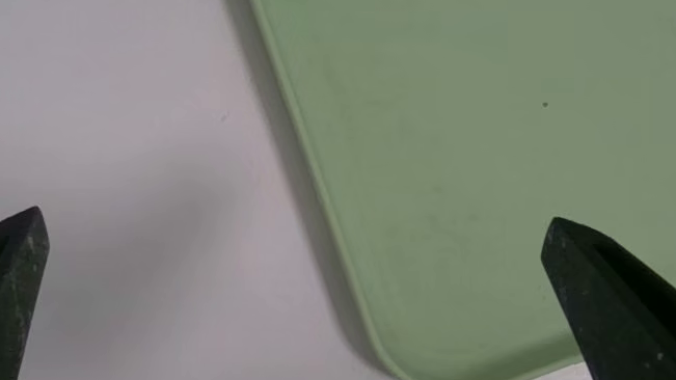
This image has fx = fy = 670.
distance camera the tray at 564,87
No need to be exact.

Approximately 25 cm.

What's the camera depth reading for pixel 422,316? No need to be exact.

The depth is 24 cm.

Estimate depth: pixel 93,237. No need to be exact.

It's about 22 cm away.

Give me the range from the camera to pixel 469,220. No need to be exact.

Its depth is about 25 cm.

